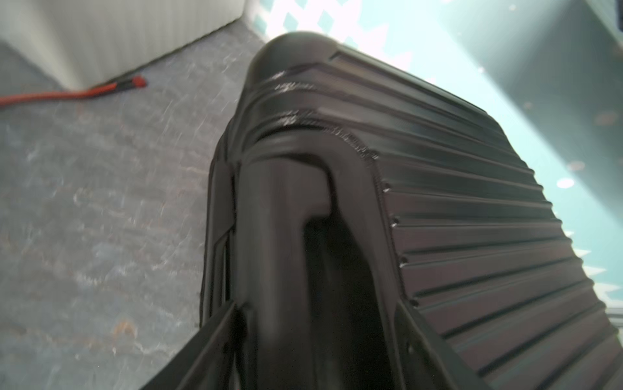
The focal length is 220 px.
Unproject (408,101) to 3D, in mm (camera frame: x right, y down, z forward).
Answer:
(88, -77, 201)

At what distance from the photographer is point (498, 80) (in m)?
0.352

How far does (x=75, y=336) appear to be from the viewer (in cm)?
19.9

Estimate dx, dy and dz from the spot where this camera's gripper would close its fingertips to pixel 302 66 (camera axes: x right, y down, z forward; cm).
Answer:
(-0.7, -13.0, 5.4)

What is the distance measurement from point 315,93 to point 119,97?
292mm

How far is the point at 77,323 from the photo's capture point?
202 millimetres

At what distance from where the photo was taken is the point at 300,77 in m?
0.145

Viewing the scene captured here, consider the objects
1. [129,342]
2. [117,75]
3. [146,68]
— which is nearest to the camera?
[129,342]

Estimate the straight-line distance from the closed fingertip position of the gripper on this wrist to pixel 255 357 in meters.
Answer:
0.027

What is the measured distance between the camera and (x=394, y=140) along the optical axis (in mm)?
163

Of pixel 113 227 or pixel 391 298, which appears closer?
pixel 391 298

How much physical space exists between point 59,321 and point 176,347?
0.102 meters

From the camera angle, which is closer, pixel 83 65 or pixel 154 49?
pixel 83 65

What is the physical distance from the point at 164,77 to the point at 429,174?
0.369 meters

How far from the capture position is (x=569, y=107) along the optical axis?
33.7cm

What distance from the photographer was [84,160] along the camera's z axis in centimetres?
24.3

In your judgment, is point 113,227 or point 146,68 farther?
point 146,68

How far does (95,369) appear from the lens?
198 mm

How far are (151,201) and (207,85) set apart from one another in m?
0.191

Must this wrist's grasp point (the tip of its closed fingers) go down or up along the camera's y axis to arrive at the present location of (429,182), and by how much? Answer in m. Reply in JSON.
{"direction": "up", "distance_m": 0.057}

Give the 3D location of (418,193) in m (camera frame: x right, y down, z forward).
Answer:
(0.075, 0.002, 0.155)

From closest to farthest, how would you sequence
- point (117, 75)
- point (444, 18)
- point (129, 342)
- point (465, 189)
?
point (465, 189), point (129, 342), point (117, 75), point (444, 18)

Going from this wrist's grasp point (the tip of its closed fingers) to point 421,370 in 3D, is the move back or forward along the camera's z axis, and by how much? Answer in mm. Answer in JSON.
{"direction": "back", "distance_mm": 21}

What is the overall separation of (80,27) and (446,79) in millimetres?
490

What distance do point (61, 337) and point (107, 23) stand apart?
0.287 m

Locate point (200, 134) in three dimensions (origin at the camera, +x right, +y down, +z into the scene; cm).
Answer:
(-16.3, -7.6, 31.4)

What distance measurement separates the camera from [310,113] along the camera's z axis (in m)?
0.131
